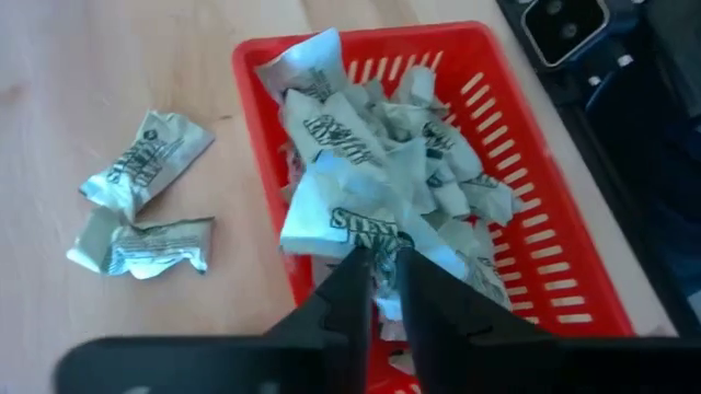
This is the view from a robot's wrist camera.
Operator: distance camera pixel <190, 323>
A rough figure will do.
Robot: Roughly 14 cm
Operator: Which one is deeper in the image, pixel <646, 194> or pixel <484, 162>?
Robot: Pixel <646, 194>
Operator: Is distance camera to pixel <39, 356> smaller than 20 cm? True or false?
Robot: True
